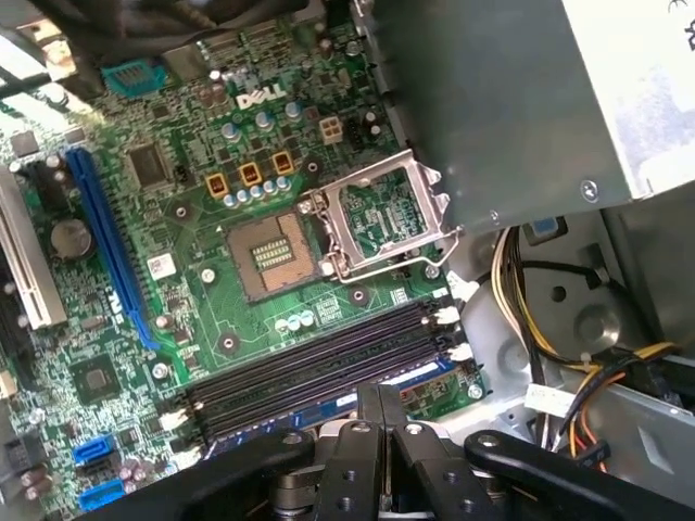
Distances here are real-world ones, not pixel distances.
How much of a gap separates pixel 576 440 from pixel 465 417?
0.06 metres

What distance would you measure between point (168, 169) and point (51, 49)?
74 millimetres

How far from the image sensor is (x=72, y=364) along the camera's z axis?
0.23 m

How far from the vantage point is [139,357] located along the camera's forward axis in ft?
0.75

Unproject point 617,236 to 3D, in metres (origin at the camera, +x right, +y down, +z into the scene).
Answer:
(0.162, -0.018, 0.257)

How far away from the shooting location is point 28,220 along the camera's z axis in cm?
22.2

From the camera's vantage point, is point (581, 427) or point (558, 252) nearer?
point (581, 427)

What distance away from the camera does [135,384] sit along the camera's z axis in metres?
0.23

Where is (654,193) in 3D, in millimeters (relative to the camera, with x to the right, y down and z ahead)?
(72, -17, 100)

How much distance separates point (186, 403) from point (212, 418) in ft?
0.06

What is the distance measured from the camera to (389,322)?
0.768ft

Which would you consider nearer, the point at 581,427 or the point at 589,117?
the point at 589,117

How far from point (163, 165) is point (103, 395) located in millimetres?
127

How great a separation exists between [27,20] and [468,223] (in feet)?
0.71

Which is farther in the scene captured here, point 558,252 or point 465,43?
point 558,252

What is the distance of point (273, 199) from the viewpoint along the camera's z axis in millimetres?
234

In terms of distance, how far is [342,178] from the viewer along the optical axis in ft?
0.74

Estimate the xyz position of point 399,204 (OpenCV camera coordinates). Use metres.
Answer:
(0.028, -0.034, 0.241)

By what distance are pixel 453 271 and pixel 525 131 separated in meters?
0.13

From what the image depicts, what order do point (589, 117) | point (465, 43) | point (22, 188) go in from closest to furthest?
point (589, 117) → point (465, 43) → point (22, 188)

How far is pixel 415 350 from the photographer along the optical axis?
0.770ft

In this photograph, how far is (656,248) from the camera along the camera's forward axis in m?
0.23

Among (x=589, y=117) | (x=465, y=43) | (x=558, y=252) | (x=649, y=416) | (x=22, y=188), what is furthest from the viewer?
(x=558, y=252)
